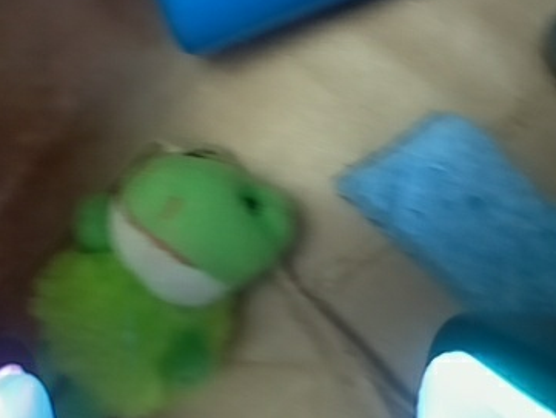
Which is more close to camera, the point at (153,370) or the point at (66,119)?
the point at (153,370)

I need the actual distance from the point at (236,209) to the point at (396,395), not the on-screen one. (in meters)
0.063 m

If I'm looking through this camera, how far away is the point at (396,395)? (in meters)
0.128 m

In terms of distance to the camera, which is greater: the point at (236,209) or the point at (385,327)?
the point at (385,327)

